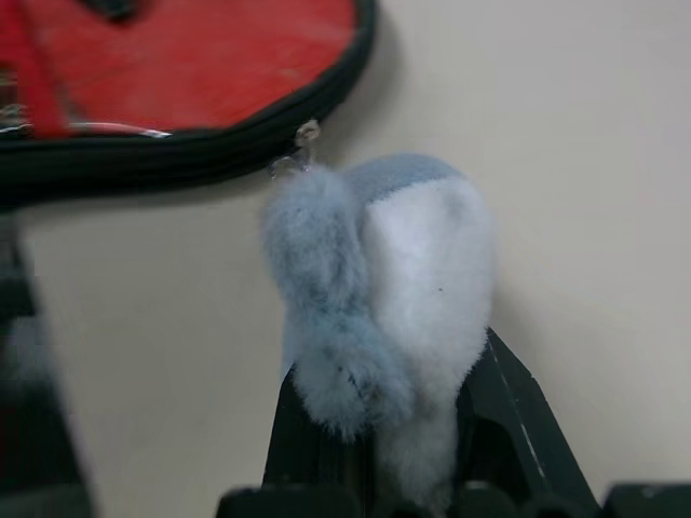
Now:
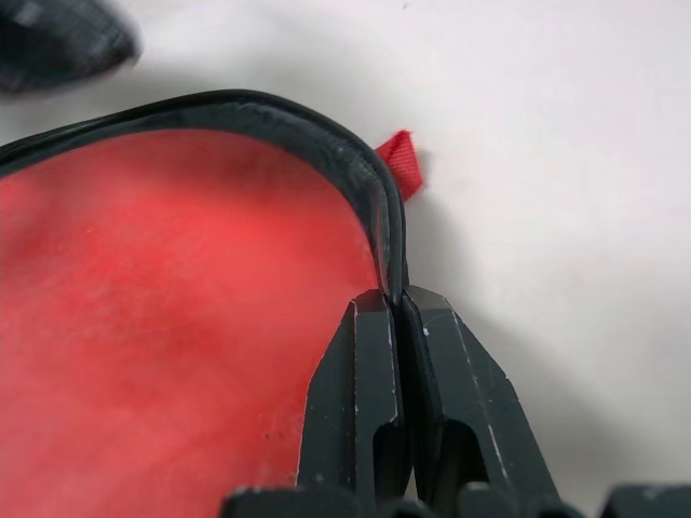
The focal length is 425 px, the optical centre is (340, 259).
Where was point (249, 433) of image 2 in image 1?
[211, 104]
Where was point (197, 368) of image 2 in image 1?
[195, 71]
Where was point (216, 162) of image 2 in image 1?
out of view
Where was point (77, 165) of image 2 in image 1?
out of view
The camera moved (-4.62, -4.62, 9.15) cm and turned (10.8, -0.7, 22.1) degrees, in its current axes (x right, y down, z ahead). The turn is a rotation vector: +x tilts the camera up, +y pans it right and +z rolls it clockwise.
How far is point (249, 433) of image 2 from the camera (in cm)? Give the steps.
Match in image 1: (211, 104)
Lens distortion: small
Without the rotation = (211, 104) rotated by (-10.8, 0.7, -22.1) degrees = (189, 244)
Parallax in y = 244 - 433 = -189 px
Pixels from centre = 244 - 259 = -15 px
Depth = (focal length × move down - pixels from centre × move ahead) / parallax = (425 × (-4.62) - (-15) × 9.15) / (-189) = (-1963.5 - (-137.25)) / (-189) = -1826.25 / (-189) = 9.7 cm
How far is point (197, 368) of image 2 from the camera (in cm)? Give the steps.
Match in image 1: (195, 71)
Lens distortion: small
Without the rotation = (195, 71) rotated by (-10.8, 0.7, -22.1) degrees = (166, 221)
Parallax in y = 221 - 368 = -147 px
Pixels from centre = 221 - 259 = -38 px
Depth = (focal length × move down - pixels from centre × move ahead) / parallax = (425 × (-4.62) - (-38) × 9.15) / (-147) = (-1963.5 - (-347.7)) / (-147) = -1615.8 / (-147) = 11.0 cm
